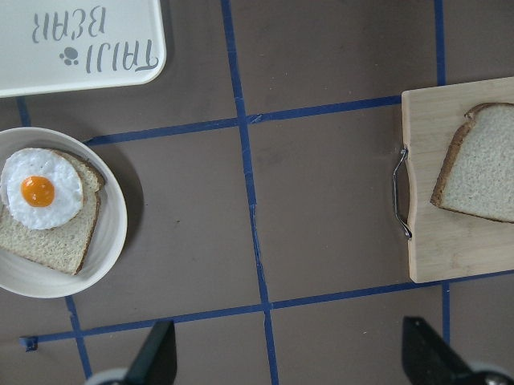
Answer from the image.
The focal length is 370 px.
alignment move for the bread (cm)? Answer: 24.6 to the right and 5.9 up
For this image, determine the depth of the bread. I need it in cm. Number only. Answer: 43.0
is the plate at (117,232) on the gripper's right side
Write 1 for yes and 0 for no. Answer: 0
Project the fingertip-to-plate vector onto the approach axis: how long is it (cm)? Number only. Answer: 27.4
